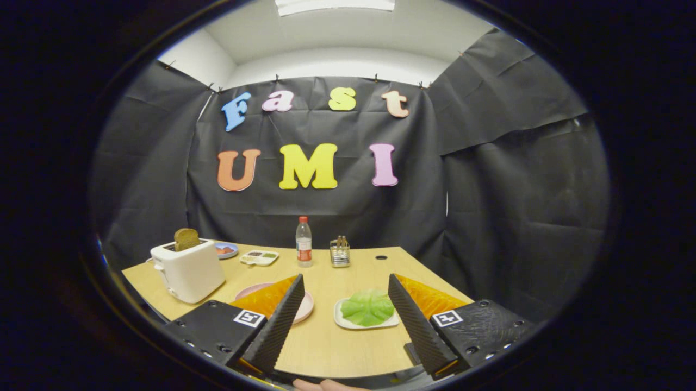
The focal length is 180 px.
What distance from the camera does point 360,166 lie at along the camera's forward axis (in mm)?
1078

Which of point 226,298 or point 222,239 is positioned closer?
point 226,298

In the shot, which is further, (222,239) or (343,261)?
(222,239)

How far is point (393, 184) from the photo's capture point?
42.73 inches

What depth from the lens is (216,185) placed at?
910mm

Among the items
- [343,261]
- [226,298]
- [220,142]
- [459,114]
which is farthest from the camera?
[220,142]

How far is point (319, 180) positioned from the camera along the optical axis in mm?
1055

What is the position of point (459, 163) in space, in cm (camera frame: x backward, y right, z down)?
(-92.9, 66.8, -25.4)

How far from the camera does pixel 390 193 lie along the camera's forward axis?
3.566ft

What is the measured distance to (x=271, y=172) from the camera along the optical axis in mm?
1013

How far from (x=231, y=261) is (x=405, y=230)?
1.00 metres

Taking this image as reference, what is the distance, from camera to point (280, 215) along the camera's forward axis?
3.294ft

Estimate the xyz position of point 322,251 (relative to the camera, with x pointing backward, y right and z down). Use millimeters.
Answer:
(-888, -162, 323)

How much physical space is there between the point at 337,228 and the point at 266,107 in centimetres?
113.0

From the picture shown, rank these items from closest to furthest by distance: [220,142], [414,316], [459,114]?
1. [414,316]
2. [459,114]
3. [220,142]

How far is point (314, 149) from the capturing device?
3.463 feet

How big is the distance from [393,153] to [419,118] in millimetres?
412

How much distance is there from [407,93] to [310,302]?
1.58 m

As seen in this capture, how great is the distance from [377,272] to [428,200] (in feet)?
2.22

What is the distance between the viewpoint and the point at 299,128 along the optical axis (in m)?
1.04

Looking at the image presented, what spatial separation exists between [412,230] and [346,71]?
151.2cm

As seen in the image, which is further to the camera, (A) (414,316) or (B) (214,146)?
(B) (214,146)

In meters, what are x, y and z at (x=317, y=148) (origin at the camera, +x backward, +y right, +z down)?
(-1.058, -0.227, -0.369)
